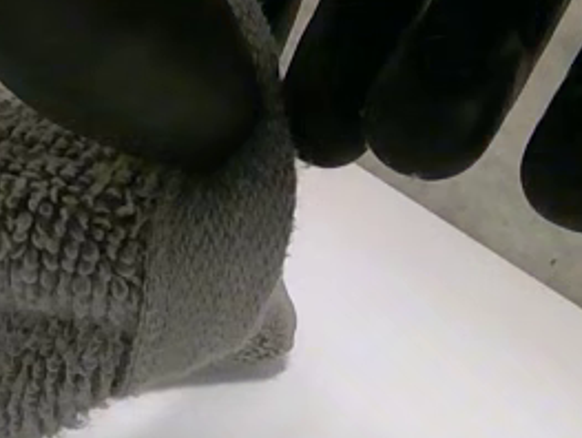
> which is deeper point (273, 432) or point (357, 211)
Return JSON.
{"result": "point (357, 211)"}
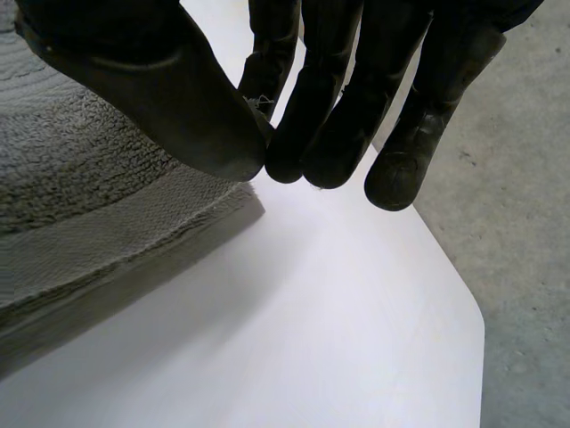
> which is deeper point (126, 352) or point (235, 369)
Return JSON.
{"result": "point (235, 369)"}
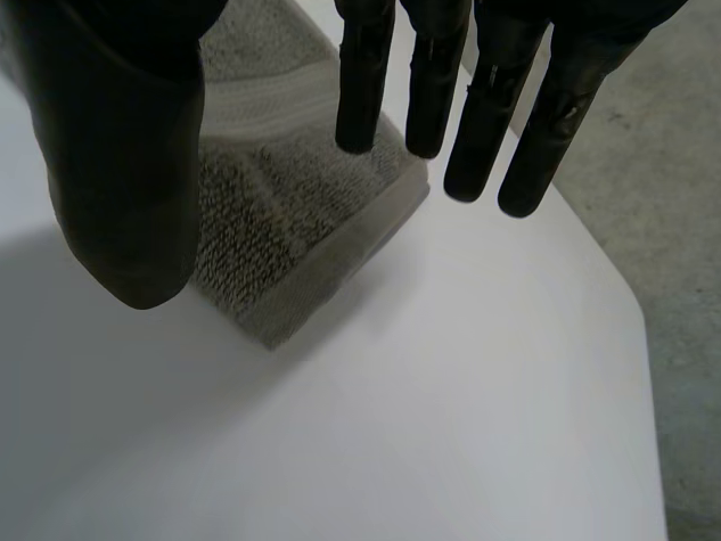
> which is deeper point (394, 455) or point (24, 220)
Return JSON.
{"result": "point (394, 455)"}
